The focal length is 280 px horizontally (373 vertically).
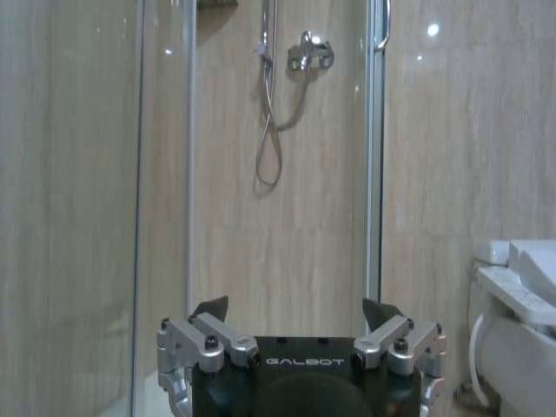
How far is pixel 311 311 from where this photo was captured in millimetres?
1243

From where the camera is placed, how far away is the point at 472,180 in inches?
45.05

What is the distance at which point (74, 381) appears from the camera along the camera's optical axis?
555 millimetres

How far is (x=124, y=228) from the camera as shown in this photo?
0.545 m

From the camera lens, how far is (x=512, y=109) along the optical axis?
3.683 feet

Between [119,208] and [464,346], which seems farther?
[464,346]

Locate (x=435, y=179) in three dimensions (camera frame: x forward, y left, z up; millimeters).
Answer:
(1171, -631, 106)

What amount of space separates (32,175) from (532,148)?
5.228 feet

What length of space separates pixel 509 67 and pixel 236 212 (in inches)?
47.92

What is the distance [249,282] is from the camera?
130.0cm

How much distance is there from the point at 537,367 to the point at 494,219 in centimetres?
51.2

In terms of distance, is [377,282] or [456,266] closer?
[377,282]

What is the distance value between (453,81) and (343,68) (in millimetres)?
453

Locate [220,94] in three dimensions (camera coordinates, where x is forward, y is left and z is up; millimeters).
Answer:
(1353, 301, 428)

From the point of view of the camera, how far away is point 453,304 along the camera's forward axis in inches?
45.01

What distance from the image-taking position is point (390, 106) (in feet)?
3.975

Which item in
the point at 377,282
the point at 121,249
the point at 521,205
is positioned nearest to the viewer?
the point at 121,249

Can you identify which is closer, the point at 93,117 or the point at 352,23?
the point at 93,117

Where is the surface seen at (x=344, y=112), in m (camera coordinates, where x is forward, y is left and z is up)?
(1.249, -0.271, 0.334)

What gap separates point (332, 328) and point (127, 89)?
1013 millimetres

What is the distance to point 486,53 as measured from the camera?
1146 mm

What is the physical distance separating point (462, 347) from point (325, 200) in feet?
2.311

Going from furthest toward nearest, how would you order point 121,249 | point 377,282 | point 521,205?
point 521,205, point 377,282, point 121,249
